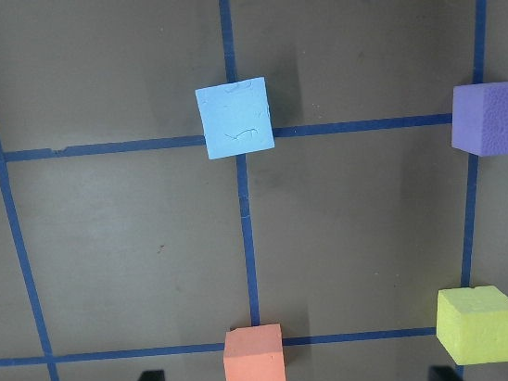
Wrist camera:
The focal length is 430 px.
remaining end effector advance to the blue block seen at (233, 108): 22.2 cm
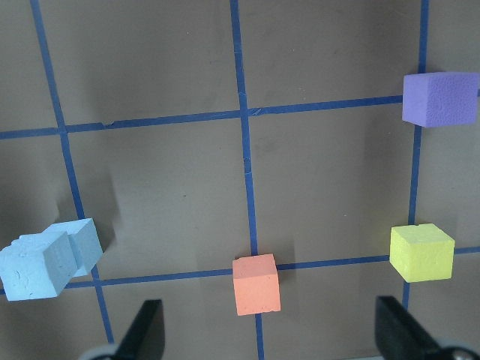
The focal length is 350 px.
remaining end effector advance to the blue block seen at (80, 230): 30.1 cm
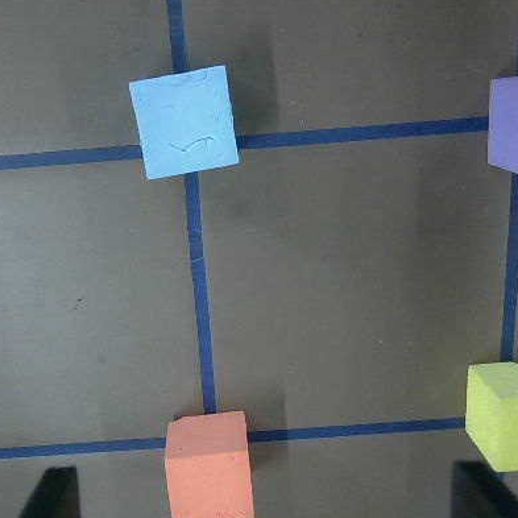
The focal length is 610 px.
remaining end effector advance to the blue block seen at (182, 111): 22.8 cm
